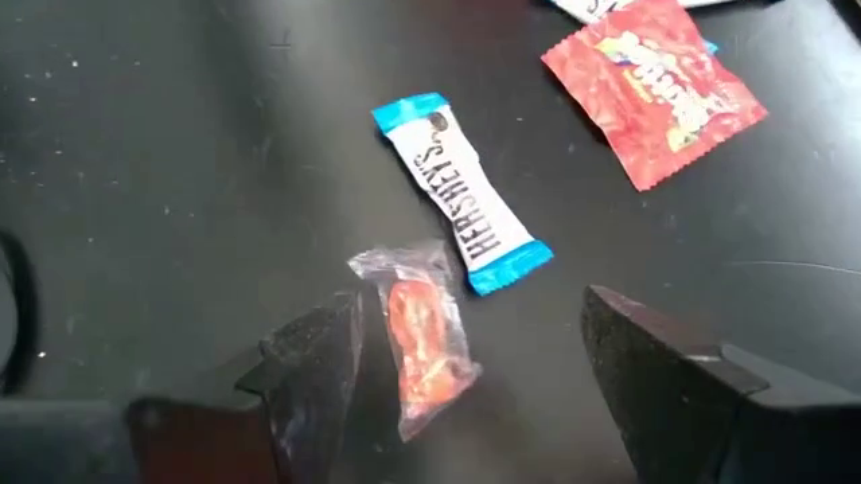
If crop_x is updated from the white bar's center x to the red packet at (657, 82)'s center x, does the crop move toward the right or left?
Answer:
right
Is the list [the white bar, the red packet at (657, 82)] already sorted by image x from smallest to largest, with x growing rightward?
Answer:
yes
